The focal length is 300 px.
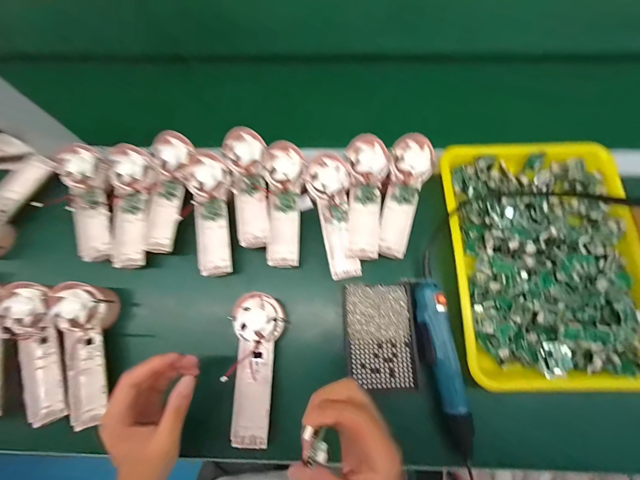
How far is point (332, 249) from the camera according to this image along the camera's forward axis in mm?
423

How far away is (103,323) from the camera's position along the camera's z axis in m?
0.394

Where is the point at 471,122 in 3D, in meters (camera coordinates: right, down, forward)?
(0.474, -0.367, 0.929)

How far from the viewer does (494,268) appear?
404 mm

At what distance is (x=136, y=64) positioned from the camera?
1.829ft

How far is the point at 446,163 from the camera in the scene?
0.442 m

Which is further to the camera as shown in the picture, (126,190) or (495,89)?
(495,89)

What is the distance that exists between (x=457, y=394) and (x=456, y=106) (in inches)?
34.07

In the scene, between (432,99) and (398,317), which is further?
(432,99)

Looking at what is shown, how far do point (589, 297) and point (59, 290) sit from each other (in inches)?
26.12

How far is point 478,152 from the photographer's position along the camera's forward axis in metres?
0.444

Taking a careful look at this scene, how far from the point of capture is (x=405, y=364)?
380 millimetres

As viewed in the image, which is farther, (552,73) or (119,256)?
(552,73)

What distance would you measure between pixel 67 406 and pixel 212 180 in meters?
0.329

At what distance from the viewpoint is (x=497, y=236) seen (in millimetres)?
404

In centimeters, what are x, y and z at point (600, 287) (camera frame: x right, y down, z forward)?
(35.3, 5.9, 37.4)

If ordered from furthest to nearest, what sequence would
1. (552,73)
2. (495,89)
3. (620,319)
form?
(495,89)
(552,73)
(620,319)

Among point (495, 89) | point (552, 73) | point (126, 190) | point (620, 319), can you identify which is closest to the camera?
point (620, 319)

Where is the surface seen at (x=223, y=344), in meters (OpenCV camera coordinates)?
(-0.150, 0.163, 0.463)

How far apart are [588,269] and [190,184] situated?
0.558m

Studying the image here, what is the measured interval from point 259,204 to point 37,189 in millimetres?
343

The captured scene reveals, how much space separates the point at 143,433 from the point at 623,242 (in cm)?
62.7

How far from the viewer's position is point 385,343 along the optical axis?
38.6cm
